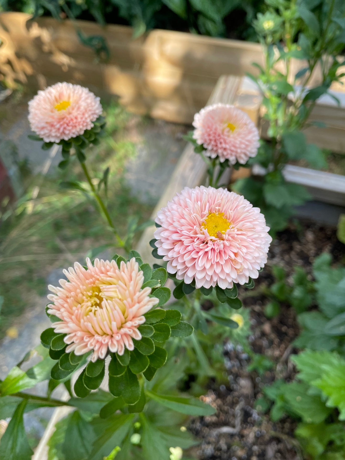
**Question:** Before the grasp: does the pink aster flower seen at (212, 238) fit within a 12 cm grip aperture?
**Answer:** yes

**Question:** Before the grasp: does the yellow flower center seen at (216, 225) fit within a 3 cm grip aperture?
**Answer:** yes

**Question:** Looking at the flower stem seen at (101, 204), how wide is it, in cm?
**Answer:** roughly 0.4 cm

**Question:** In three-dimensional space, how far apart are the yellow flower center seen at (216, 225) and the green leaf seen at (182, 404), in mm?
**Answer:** They're about 129 mm apart.

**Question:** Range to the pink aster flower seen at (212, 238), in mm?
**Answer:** It's 206 mm away.

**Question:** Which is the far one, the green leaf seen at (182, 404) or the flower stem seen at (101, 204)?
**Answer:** The farther one is the flower stem.

